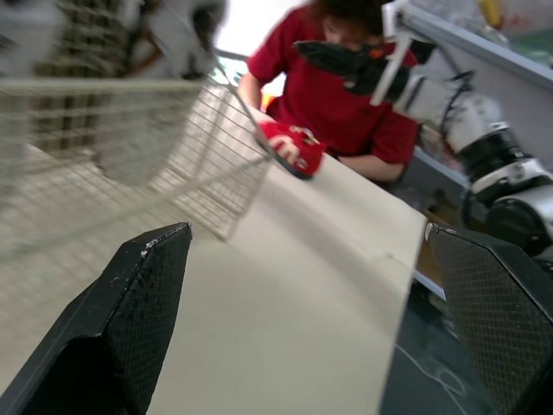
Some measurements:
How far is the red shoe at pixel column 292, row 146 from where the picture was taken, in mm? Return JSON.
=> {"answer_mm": 578}
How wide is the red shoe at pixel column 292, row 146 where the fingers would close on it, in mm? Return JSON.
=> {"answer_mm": 77}
